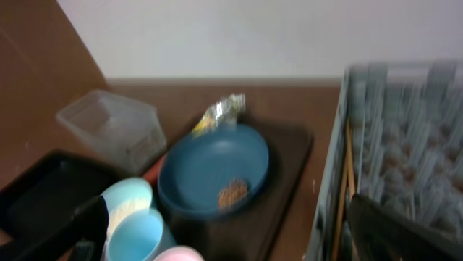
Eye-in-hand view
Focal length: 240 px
Straight-line check: does the small cup at pixel [142, 238] lie more than 17 cm from the fingertips?
=> Yes.
In this image, would the small cup at pixel [142, 238] be right or left of the black tray at pixel [234, 238]?
=> Left.
